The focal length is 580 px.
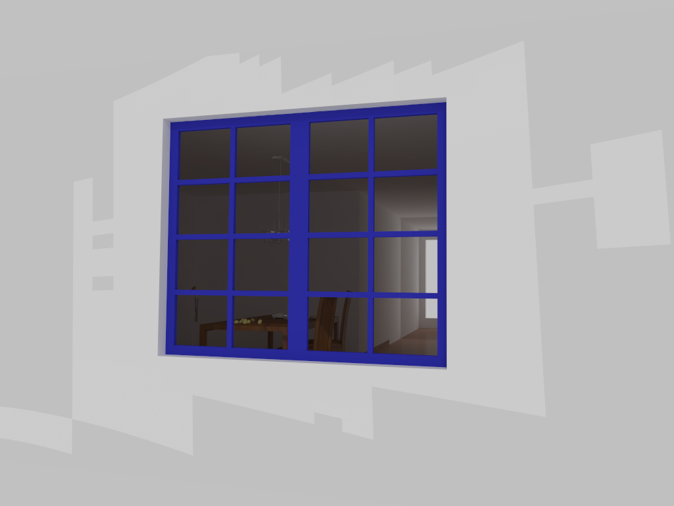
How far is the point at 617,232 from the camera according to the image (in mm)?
2837

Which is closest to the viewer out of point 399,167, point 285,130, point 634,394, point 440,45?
point 634,394

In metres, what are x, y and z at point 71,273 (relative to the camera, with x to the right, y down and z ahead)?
(-1.67, 0.13, 3.67)

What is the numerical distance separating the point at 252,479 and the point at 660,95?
2.91 metres

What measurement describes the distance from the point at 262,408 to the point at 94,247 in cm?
146

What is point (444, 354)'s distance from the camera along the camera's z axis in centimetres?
311

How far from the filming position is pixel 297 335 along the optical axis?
334 cm

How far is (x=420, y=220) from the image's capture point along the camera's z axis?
12640 mm

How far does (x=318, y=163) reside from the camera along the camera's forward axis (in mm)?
6643

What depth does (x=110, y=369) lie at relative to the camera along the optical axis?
3558 millimetres

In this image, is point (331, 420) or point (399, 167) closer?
point (331, 420)

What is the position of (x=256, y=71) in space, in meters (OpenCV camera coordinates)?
(-0.47, -1.05, 3.40)

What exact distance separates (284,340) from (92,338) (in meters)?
2.08

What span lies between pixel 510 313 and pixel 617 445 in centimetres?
79

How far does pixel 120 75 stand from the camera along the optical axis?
3.64m

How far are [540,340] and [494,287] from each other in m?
0.34

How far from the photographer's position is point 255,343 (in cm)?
889

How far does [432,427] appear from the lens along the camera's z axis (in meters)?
3.03

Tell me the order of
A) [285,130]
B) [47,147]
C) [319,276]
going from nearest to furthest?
[47,147]
[285,130]
[319,276]

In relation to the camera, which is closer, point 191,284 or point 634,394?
point 634,394

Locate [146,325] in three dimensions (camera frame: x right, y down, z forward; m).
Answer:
(-1.15, 0.43, 3.51)

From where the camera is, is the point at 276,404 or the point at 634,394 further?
the point at 276,404

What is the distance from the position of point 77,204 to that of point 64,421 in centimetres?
135
